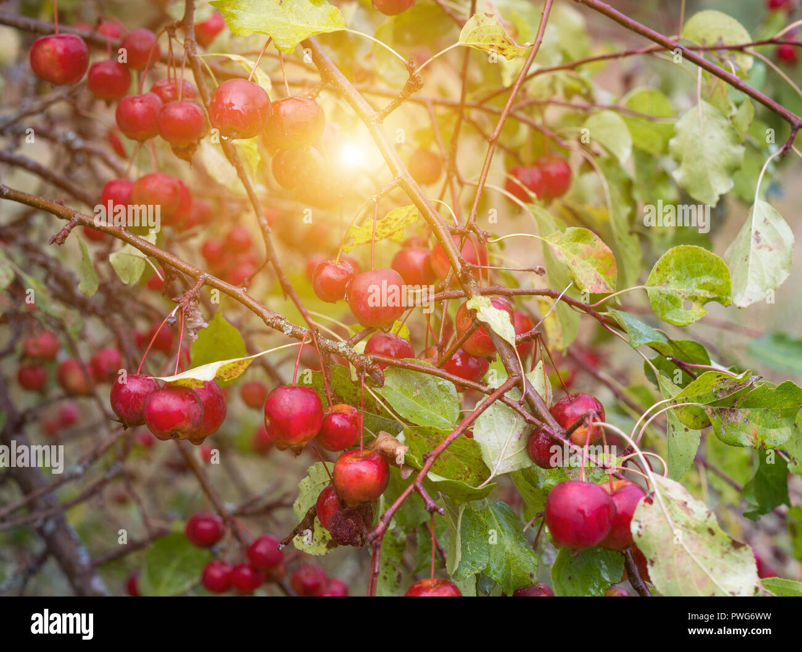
- Does the red crab apple at pixel 578,514 measure wider than 6.4 cm across? Answer yes or no.
- No.
- How long do you think the thin red fruit stalk at pixel 299,358 is? (Unit: cm)
- 2.3 cm.
- Length of the apple stem at pixel 361,410 (longest side)? (Unit: cm)
- 3.5 cm.
